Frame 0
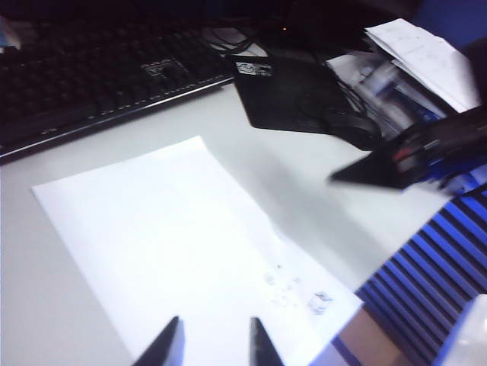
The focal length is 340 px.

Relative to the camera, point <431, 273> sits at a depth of 42.0 in.
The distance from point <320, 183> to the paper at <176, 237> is 9.5 in.
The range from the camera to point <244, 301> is 13.6 in.
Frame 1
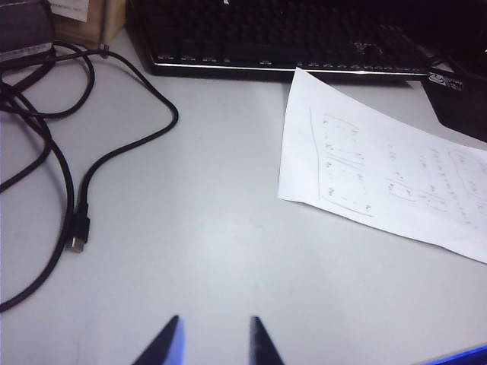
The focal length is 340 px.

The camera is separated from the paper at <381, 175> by 14.2 in.
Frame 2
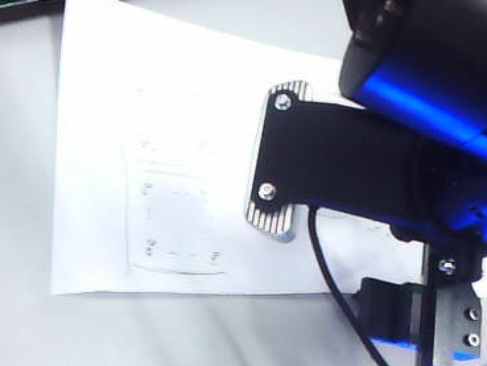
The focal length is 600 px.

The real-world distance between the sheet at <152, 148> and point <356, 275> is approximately 5.8 in.
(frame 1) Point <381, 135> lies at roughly 16.5 in from the camera.
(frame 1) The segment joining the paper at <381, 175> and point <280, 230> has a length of 6.0 in.
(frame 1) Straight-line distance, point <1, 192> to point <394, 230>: 11.8 in.
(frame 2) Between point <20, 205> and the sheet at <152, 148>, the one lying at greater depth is the sheet at <152, 148>.
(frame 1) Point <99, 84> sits 12.5 in from the camera.
